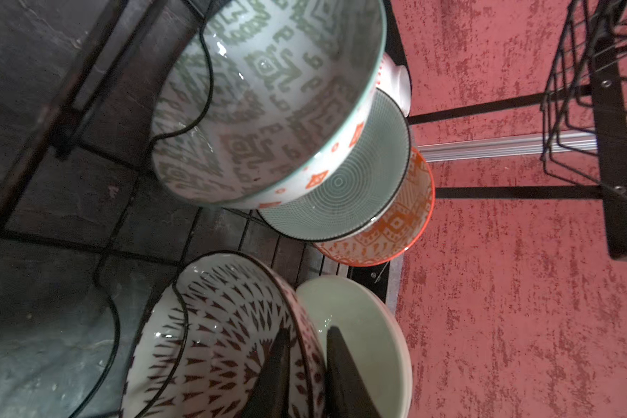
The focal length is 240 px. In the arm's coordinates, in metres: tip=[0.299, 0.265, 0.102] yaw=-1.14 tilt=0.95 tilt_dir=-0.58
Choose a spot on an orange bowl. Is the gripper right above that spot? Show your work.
Orange bowl: pixel (373, 246)
Spot straight below the gripper: (221, 302)
Gap right in the image ≈ 0.117 m
Gap up in the image ≈ 0.017 m
Image right, in the arm's axes = (cos(yaw), sin(yaw)) = (cos(-1.14), sin(-1.14)) = (0.418, -0.909)
Image up, in the arm's axes = (-sin(yaw), cos(yaw)) = (0.909, 0.418)
Move = gap right · image right + gap up · image up = 0.117 · (0.418, -0.909) + 0.017 · (0.909, 0.418) = (0.064, -0.099) m
Goal = tip + move = (0.299, 0.265) + (0.064, -0.099) = (0.363, 0.166) m
Length of the move = √(0.064² + (-0.099)²) = 0.118 m
Lined up (within 0.02 m)? 0.118 ≥ 0.02, so no
